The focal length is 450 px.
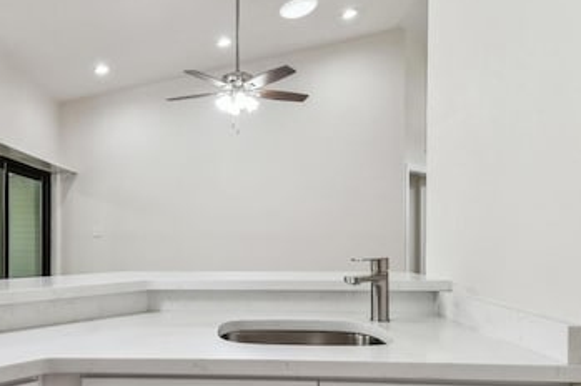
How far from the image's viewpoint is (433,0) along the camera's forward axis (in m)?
1.78

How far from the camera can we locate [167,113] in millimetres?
4768

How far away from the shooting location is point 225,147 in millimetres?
4806

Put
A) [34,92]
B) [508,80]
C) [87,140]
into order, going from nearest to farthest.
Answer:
[508,80] → [34,92] → [87,140]

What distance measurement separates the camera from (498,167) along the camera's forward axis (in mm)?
1176

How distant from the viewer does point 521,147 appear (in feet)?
3.50

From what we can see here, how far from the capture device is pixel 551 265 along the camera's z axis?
3.11ft

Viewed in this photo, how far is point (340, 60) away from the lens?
16.6ft

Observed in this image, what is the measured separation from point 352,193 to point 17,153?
320cm

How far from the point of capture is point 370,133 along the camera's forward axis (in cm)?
494

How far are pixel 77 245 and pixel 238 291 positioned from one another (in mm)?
3803

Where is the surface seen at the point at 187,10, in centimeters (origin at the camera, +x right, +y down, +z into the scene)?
(-82, -139, 355)

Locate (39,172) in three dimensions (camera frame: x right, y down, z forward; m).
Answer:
(-2.59, -0.22, 4.31)

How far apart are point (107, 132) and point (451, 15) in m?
3.99

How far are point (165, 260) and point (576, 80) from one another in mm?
4209

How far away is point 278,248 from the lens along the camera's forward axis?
469 cm

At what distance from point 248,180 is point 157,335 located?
3792 millimetres

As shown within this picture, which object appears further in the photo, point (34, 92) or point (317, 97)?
point (317, 97)

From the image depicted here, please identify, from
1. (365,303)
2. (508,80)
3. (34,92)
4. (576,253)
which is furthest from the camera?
(34,92)

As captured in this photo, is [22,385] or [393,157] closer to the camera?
[22,385]

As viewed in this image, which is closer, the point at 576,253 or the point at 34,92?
the point at 576,253

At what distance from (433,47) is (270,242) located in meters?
3.22

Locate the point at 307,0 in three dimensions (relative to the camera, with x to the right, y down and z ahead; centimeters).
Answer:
(9, -156, 397)
